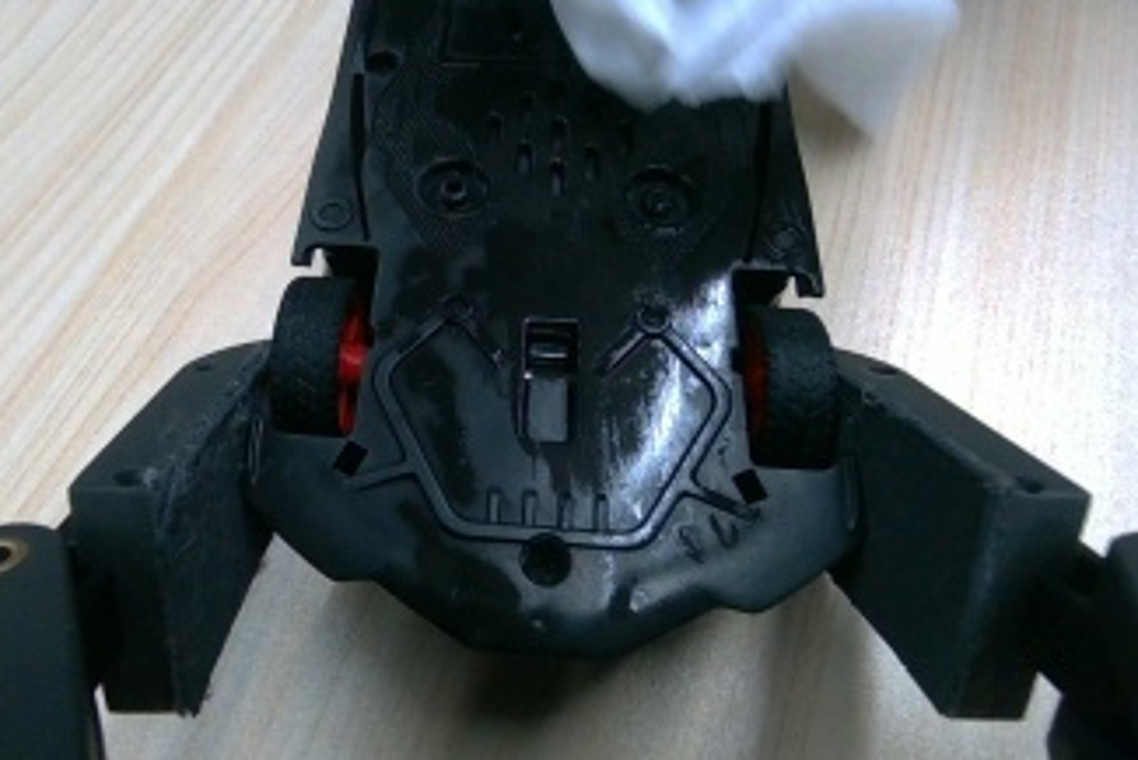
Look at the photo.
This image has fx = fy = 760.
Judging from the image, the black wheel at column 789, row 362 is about 17 millimetres long.
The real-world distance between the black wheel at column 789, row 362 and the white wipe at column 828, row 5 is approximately 56 millimetres.
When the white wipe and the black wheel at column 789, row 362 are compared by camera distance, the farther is the white wipe.
